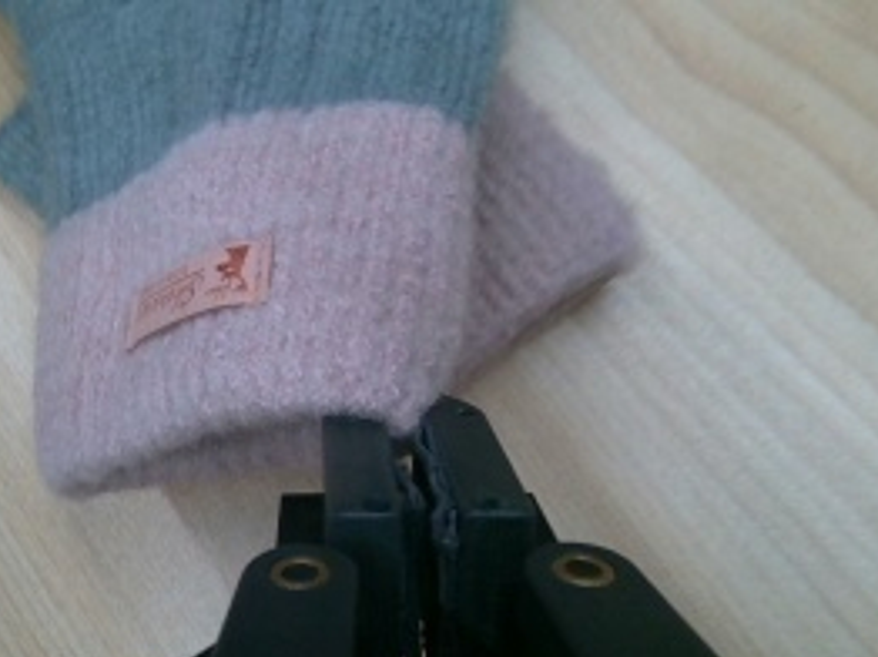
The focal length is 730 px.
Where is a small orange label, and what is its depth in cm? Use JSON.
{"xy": [199, 289], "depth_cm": 12.4}
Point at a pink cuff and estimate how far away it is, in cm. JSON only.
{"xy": [299, 316], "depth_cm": 10.2}
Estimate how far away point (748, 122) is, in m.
0.154
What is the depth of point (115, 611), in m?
0.150
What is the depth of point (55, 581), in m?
0.152
